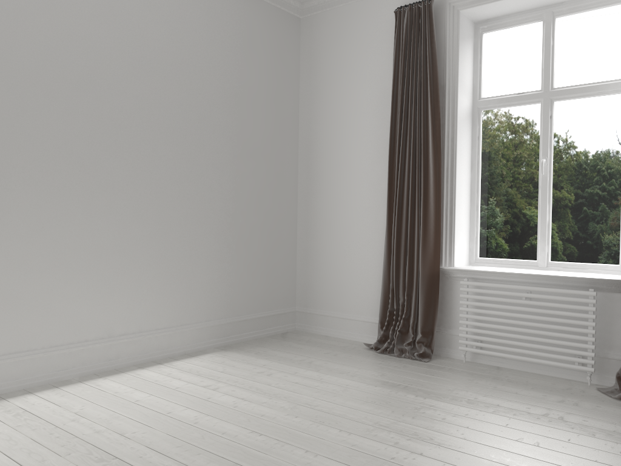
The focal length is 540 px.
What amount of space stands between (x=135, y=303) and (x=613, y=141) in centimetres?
347

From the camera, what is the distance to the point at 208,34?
4.15 m

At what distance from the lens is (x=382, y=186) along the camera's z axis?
4432 millimetres

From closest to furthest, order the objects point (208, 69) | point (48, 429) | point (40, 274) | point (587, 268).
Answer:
point (48, 429), point (40, 274), point (587, 268), point (208, 69)

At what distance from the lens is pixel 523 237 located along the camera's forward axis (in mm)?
4072

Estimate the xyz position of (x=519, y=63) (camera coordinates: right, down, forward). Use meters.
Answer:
(1.59, -1.29, 4.09)

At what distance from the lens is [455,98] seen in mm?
4059

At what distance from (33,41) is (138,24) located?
0.76 meters

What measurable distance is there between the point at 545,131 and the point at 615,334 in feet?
4.93

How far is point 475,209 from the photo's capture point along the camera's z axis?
14.0 feet

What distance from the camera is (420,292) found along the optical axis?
13.2ft

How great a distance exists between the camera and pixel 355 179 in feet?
15.1

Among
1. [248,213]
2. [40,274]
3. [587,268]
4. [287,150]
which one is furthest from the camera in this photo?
[287,150]

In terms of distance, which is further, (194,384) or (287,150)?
(287,150)

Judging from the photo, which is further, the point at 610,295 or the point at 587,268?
the point at 587,268

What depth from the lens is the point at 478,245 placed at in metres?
4.28

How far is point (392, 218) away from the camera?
4.25 meters

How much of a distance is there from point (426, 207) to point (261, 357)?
165 cm

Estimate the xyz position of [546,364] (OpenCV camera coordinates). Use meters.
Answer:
(1.54, 0.86, 3.53)

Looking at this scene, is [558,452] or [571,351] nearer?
[558,452]

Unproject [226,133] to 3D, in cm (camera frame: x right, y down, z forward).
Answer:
(-67, -80, 431)

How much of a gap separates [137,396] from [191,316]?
110cm

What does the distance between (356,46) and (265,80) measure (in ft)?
2.72
